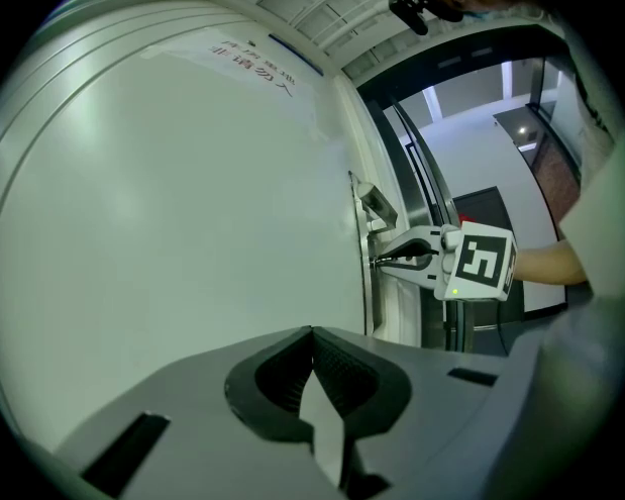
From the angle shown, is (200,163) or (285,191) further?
(285,191)

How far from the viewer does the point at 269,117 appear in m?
0.172

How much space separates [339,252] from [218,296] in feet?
0.543

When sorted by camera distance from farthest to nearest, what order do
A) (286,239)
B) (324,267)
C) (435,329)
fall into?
(435,329) > (324,267) > (286,239)

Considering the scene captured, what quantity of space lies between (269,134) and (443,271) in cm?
30.5

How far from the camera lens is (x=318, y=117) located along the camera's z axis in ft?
0.913

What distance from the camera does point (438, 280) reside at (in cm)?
17.9

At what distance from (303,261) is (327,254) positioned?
0.045 m

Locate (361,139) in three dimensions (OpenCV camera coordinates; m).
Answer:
(0.160, -0.356, 0.415)

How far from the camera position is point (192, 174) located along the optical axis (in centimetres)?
10.0

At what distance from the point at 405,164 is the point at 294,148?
27.30 inches

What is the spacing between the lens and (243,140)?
0.457 ft

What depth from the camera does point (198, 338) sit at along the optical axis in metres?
0.084

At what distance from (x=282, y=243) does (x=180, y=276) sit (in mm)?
94

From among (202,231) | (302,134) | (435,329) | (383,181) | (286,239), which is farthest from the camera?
(435,329)

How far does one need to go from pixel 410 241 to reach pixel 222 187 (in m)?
0.269

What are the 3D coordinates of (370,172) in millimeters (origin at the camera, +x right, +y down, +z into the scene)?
(159, -215, 378)

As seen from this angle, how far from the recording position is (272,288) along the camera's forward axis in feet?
0.443

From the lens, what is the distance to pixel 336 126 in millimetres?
337

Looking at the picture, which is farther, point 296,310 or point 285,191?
point 285,191

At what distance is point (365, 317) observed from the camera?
235mm

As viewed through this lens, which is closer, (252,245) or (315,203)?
(252,245)

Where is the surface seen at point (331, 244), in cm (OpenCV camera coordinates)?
(2.7, -0.7, 21.0)
